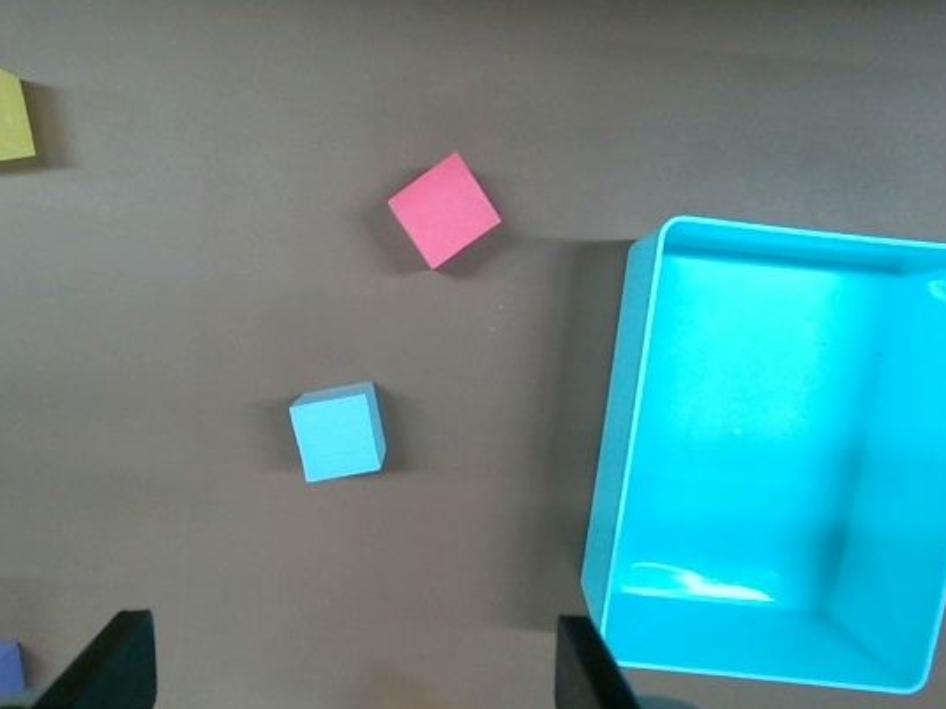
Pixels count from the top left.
Project the fingertip-to-blue block at (337, 424) vector onto the approach axis: how long is it?
345 mm
How far left/right must the TCP travel to sit in line with the blue block at (337, 424)?
left 37 mm
